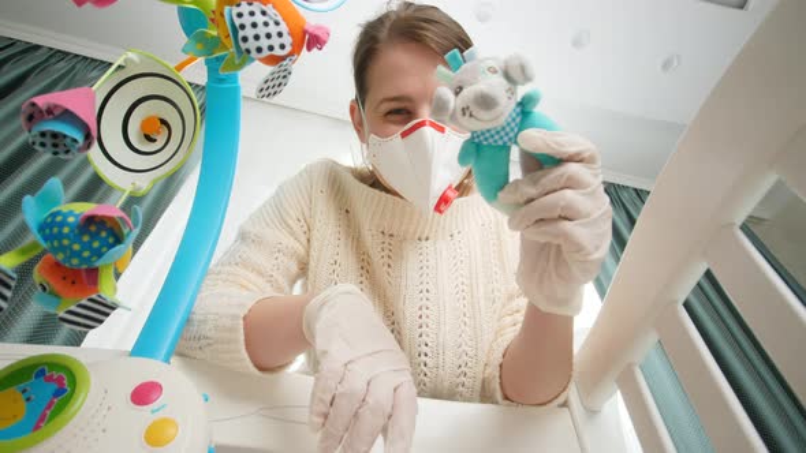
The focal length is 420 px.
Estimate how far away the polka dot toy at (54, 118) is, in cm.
29.5
